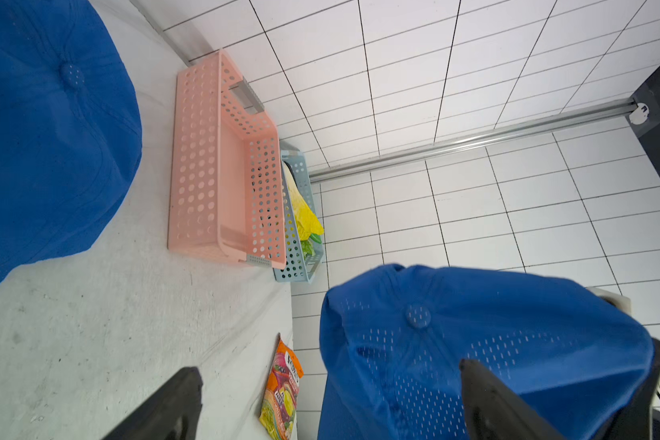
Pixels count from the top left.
[request] What's the camera depth reading for the blue baseball cap located at x=31, y=125?
[reply] about 6.2 inches
[request] Gripper-to-blue baseball cap located at x=31, y=125 alignment offset, please.
[reply] left 6.6 inches and up 2.5 inches
